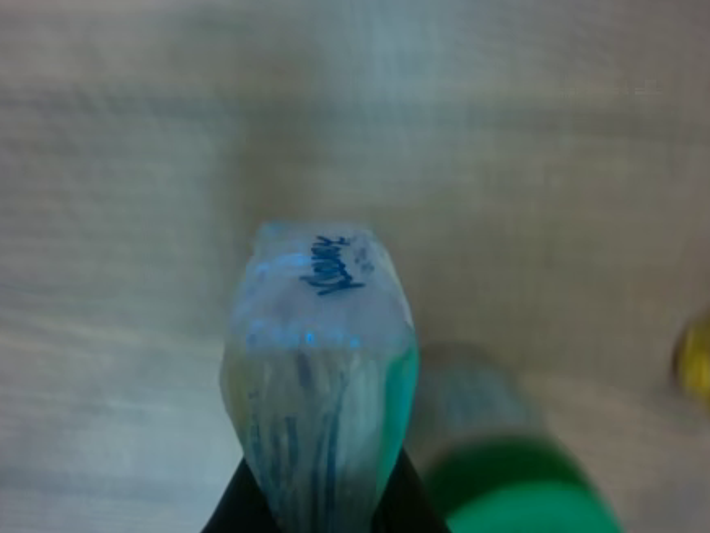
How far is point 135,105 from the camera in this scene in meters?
0.183

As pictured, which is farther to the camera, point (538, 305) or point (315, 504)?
point (538, 305)

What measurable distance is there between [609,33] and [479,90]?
0.173ft

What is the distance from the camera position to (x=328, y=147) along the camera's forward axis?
195 mm

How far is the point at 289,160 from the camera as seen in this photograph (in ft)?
0.640

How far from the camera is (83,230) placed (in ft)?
0.635

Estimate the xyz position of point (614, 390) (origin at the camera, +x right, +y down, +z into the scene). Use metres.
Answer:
(0.119, 0.057, 0.244)

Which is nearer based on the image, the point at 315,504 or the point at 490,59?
the point at 315,504

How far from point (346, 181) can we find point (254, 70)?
0.051m

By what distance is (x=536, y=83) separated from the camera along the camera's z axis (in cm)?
19.7

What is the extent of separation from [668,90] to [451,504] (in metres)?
0.173

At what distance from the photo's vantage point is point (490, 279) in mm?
219

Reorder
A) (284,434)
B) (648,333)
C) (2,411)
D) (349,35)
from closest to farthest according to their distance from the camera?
(284,434) < (349,35) < (2,411) < (648,333)

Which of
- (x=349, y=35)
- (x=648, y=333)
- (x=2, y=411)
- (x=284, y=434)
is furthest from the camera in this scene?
(x=648, y=333)

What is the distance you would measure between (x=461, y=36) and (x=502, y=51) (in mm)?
16

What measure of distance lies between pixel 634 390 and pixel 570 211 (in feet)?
0.310

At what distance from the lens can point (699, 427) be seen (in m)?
0.256

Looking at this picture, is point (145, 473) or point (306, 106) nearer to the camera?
point (306, 106)

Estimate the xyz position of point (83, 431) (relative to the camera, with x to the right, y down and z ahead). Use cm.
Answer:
(-11.3, 6.9, 21.8)

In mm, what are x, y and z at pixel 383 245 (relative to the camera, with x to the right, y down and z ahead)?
(11, -8, 209)

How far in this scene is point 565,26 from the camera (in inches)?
7.57

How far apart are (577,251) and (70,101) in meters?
0.202

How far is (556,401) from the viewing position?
24.2 centimetres
